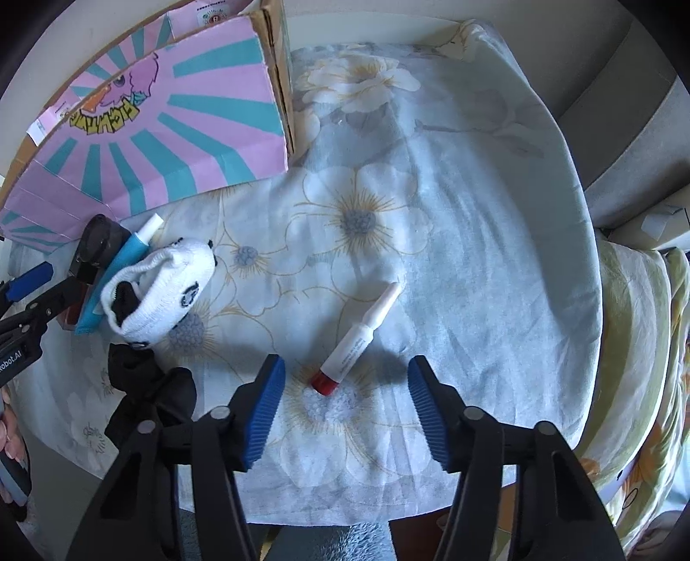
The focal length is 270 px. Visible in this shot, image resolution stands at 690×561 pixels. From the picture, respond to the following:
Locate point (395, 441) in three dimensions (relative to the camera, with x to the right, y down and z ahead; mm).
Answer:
(27, 79, 118)

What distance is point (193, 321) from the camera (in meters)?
0.143

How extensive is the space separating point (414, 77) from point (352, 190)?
0.133m

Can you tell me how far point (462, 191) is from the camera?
5.52 inches

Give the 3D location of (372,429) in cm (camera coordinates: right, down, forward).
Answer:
(1.5, 7.2, 12.1)

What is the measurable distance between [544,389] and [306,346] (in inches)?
5.38

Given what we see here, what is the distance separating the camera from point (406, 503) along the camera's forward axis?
4.20 inches

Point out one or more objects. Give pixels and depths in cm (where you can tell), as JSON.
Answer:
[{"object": "grey cushion", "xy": [638, 143]}, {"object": "patterned blanket", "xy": [638, 345]}, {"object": "pale floral cloth", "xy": [431, 194], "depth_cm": 14.2}, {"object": "red-capped white tube", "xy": [360, 341], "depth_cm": 12.3}]

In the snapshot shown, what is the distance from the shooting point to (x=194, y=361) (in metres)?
0.139

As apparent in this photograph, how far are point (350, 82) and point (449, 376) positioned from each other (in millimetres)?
224

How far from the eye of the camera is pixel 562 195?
0.425 feet

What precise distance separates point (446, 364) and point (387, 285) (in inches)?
2.00

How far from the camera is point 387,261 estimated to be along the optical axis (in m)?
0.137

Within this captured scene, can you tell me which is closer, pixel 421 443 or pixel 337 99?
pixel 421 443

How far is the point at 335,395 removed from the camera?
0.126 m

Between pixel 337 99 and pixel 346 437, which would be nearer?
pixel 346 437

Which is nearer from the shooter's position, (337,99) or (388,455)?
(388,455)

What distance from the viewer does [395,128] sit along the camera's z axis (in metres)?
0.155
